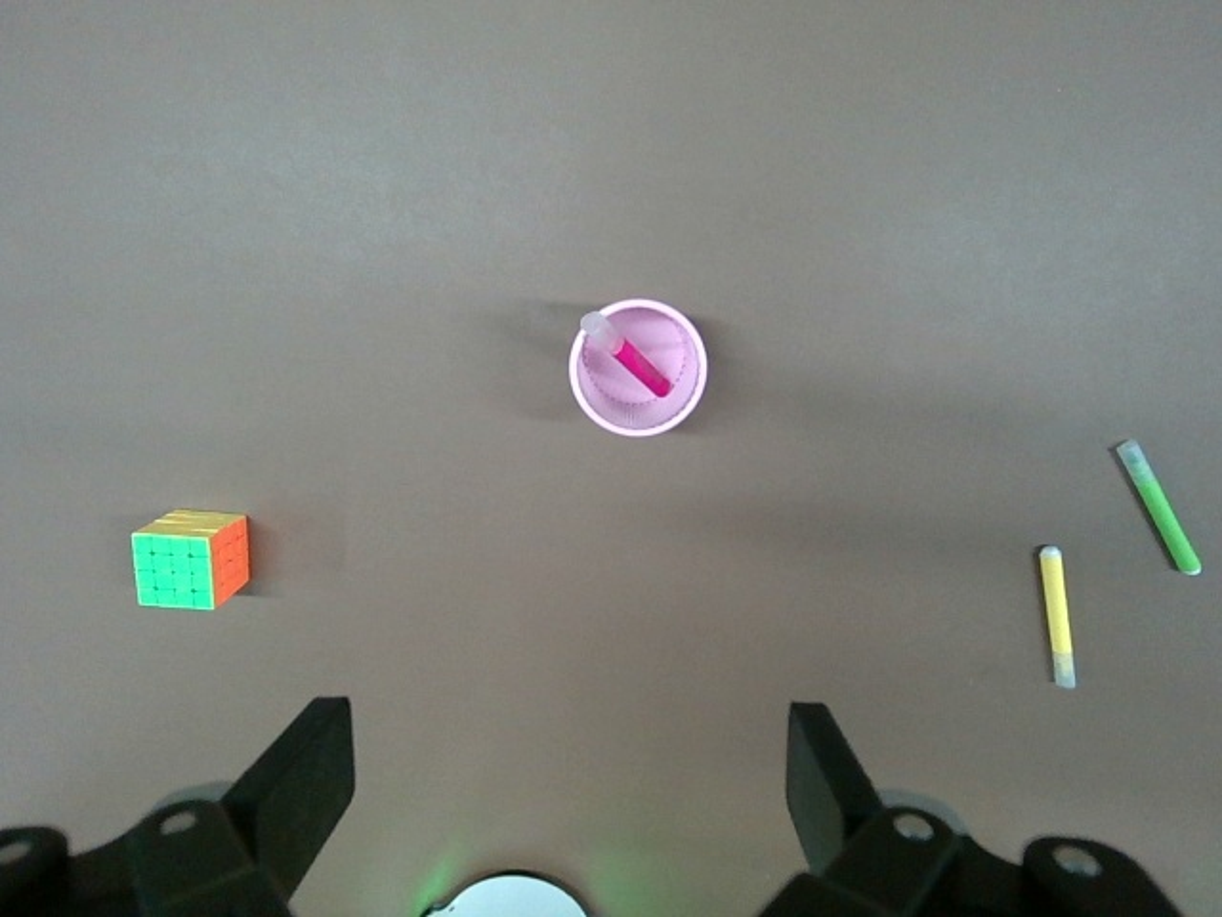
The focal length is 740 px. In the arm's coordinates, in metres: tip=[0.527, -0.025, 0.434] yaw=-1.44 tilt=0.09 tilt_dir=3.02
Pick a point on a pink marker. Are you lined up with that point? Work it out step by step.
Pink marker: pixel (596, 325)
Spot straight below the gripper: (615, 447)
Gap right in the image ≈ -0.008 m
Gap up in the image ≈ 0.095 m
Image right, in the arm's axes = (cos(yaw), sin(yaw)) = (cos(-1.44), sin(-1.44)) = (0.130, -0.991)
Image up, in the arm's axes = (-sin(yaw), cos(yaw)) = (0.991, 0.130)
Move = gap right · image right + gap up · image up = -0.008 · (0.130, -0.991) + 0.095 · (0.991, 0.130) = (0.093, 0.020) m
Target = tip + move = (0.527, -0.025) + (0.093, 0.020) = (0.620, -0.005) m
Distance to move = √(0.093² + 0.020²) = 0.095 m
Lined up (within 0.02 m)? 0.095 ≥ 0.02, so no
